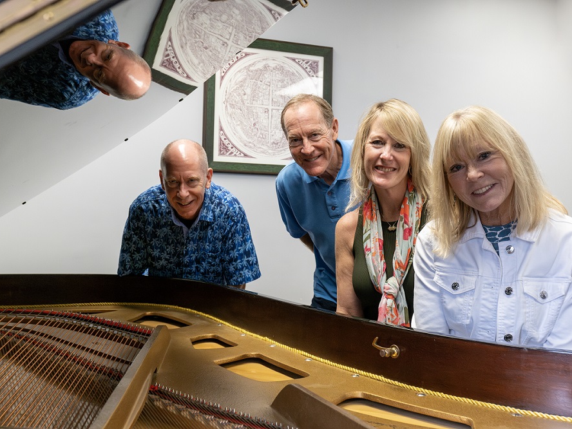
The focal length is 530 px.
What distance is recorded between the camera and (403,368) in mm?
1234

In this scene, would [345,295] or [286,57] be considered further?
[286,57]

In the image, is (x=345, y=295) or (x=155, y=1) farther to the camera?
(x=345, y=295)

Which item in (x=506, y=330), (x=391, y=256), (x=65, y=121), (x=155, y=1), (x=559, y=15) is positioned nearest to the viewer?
(x=155, y=1)

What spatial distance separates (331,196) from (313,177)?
141mm

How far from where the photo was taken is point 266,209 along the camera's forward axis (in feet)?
11.6

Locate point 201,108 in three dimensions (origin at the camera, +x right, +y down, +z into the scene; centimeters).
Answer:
(-53, -67, 338)

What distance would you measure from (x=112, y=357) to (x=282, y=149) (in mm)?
2276

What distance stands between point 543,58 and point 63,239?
3.76 metres

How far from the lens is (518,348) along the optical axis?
107 cm

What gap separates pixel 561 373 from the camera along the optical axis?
3.34ft

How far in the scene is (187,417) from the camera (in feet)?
3.67

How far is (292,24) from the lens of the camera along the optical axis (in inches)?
139

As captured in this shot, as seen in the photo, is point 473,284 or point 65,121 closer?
point 65,121

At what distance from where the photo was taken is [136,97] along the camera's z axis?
1.11 metres

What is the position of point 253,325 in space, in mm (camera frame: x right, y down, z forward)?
(-107, 367, 1762)

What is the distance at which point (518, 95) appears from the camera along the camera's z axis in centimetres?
413

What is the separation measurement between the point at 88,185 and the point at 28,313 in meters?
1.35

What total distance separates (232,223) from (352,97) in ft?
5.11

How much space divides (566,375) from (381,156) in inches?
40.8

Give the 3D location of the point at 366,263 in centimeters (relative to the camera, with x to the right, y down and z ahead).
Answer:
(29, 18, 192)

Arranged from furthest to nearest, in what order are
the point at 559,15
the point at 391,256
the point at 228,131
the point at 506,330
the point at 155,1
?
the point at 559,15, the point at 228,131, the point at 391,256, the point at 506,330, the point at 155,1

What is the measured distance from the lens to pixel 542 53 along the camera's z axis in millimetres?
4185
